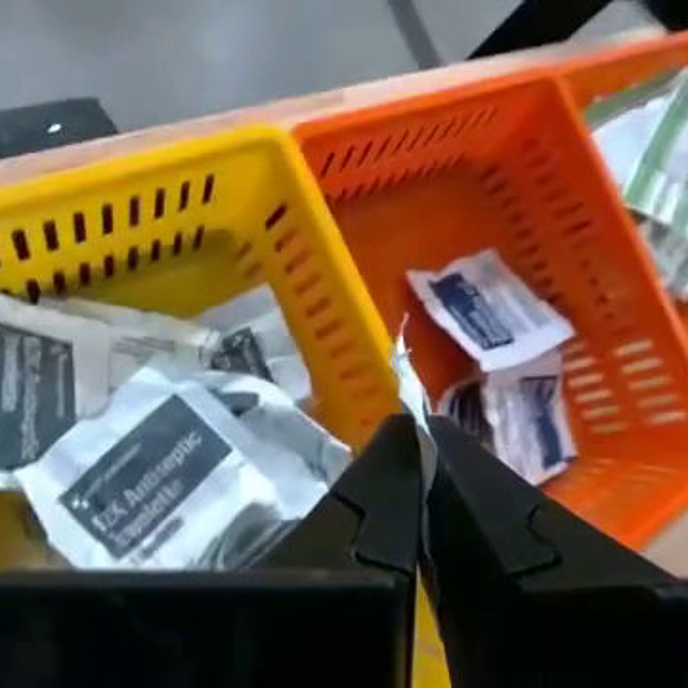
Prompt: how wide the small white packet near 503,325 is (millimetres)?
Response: 47

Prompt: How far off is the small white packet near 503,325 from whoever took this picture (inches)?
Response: 9.1

